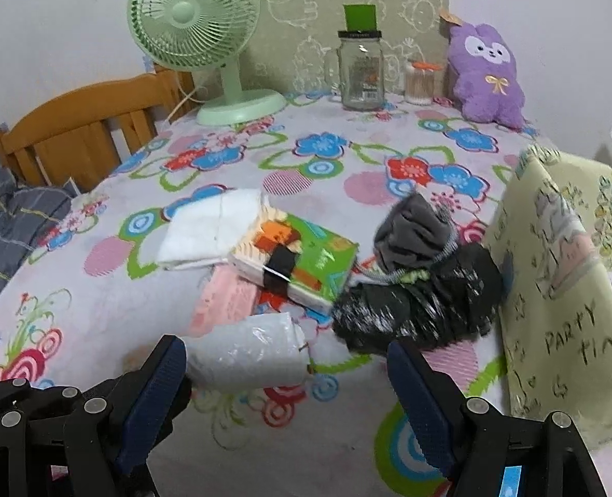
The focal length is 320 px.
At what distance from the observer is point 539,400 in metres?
0.104

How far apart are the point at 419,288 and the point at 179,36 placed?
45.9 cm

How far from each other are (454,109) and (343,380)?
537 millimetres

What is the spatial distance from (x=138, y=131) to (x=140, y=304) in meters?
0.665

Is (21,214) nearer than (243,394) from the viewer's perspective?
No

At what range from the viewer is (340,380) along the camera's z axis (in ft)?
0.547

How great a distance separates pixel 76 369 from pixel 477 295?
26.8cm

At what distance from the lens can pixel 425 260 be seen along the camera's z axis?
21.0 cm

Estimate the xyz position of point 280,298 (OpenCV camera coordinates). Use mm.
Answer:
(-17, 33, 211)

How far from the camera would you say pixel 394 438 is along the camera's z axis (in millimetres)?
138

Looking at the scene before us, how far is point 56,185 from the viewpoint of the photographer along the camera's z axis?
858 mm

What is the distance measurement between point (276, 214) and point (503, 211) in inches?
6.15

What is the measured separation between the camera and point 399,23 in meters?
0.493

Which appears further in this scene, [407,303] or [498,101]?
[498,101]

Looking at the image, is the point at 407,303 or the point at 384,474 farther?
the point at 407,303

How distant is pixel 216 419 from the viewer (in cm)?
15.2

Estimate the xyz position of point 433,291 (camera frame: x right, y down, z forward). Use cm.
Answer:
(7.3, 2.4, 17.1)

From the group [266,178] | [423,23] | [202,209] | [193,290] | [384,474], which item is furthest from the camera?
[423,23]

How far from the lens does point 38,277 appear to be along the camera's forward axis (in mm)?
252

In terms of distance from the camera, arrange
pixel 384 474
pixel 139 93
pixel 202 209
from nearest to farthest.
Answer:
pixel 384 474 → pixel 202 209 → pixel 139 93

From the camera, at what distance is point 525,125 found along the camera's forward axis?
1.496ft

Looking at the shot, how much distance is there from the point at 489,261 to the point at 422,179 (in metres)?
0.174

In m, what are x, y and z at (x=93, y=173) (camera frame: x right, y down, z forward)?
(-0.646, -0.238, 0.804)
